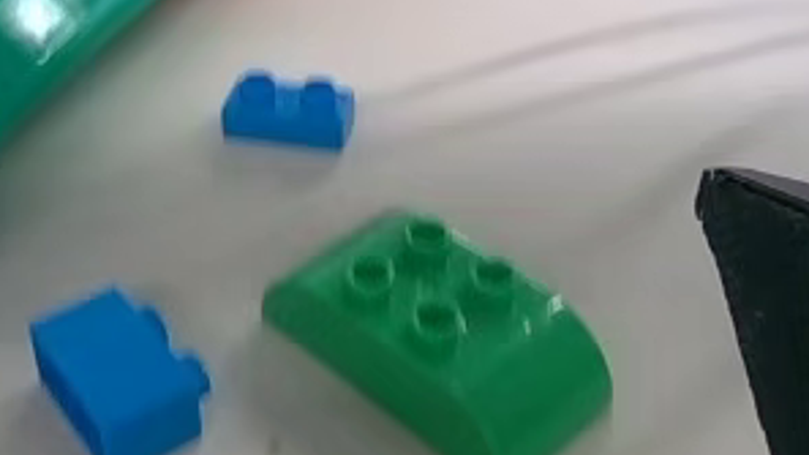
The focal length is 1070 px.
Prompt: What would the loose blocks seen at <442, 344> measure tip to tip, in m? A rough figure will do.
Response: 0.06

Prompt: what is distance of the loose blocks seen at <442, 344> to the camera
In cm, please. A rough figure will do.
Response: 18

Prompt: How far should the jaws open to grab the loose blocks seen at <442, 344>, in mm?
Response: 35

